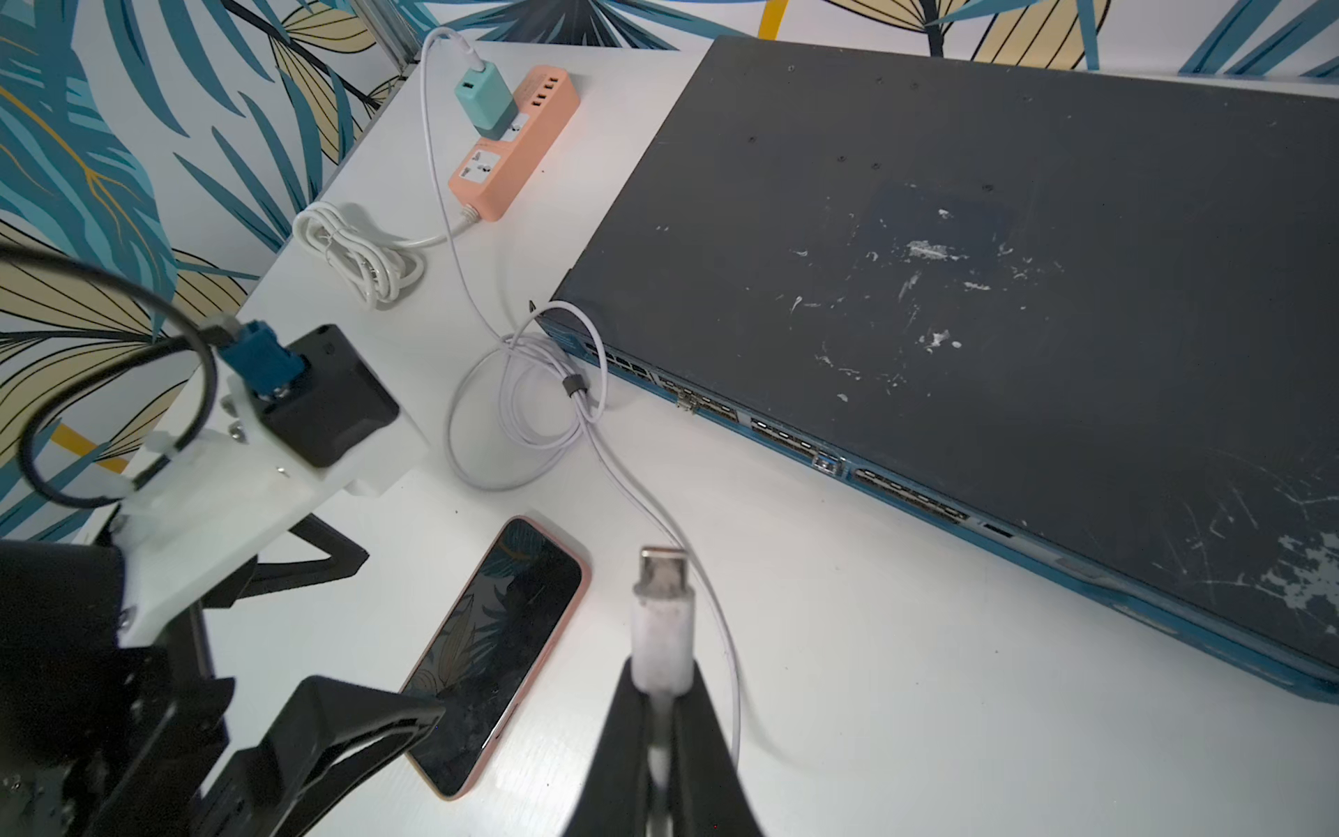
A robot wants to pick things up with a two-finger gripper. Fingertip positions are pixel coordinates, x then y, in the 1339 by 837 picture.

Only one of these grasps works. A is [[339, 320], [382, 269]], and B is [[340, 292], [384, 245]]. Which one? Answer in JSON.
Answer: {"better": "B", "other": "finger_hits_object"}

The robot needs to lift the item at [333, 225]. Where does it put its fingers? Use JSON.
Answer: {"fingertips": [[336, 289], [375, 236]]}

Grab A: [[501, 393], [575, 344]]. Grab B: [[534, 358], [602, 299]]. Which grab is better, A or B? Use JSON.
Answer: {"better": "B", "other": "finger_hits_object"}

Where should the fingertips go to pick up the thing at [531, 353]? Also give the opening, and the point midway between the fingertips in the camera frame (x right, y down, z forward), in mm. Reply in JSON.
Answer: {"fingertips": [[507, 378], [609, 304]], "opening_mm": 89, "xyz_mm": [-72, -48, 339]}

